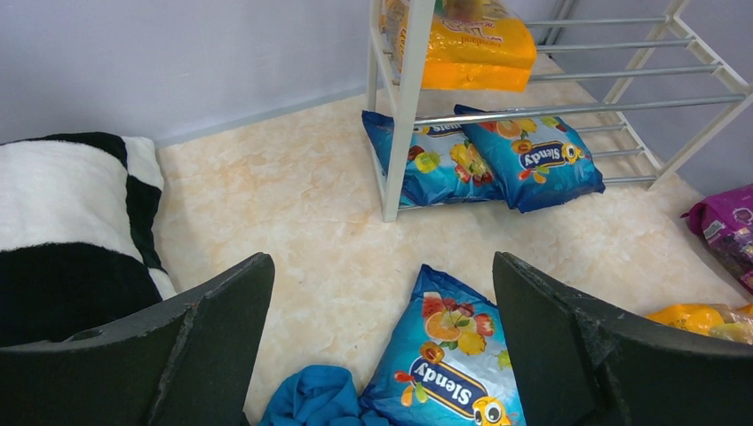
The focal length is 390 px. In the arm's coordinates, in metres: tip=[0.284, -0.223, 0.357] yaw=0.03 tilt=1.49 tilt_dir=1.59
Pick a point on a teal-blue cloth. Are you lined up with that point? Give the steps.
Teal-blue cloth: at (314, 398)
Spot straight below the gripper: (362, 403)
Offset right in the image ≈ -0.050 m
Offset up in the image ≈ 0.004 m
Image right, in the arm's axes = (cos(yaw), sin(yaw)) = (cos(0.03), sin(0.03)) = (1.000, 0.030)
Image up, in the arm's axes = (-sin(yaw), cos(yaw)) = (-0.030, 1.000)
Move = offset right · image right + offset up · image up = -0.050 · (1.000, 0.030) + 0.004 · (-0.030, 1.000) = (-0.050, 0.003) m
Target = tip + move = (0.284, -0.223) + (-0.050, 0.003) = (0.234, -0.220) m
Distance to move = √((-0.050)² + 0.003²) = 0.050 m
Lined up (within 0.02 m)? 0.050 ≥ 0.02, so no
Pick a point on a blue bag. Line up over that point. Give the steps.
Blue bag: at (443, 381)
Spot straight below the gripper: (362, 403)
Offset right in the image ≈ 0.084 m
Offset up in the image ≈ 0.020 m
Image right, in the arm's axes = (cos(yaw), sin(yaw)) = (cos(0.03), sin(0.03)) = (1.000, 0.030)
Image up, in the arm's axes = (-sin(yaw), cos(yaw)) = (-0.030, 1.000)
Move = offset right · image right + offset up · image up = 0.084 · (1.000, 0.030) + 0.020 · (-0.030, 1.000) = (0.083, 0.023) m
Target = tip + move = (0.284, -0.223) + (0.083, 0.023) = (0.367, -0.200) m
Distance to move = √(0.083² + 0.023²) = 0.086 m
Lined up to begin with (within 0.02 m)? 0.086 ≥ 0.02, so no
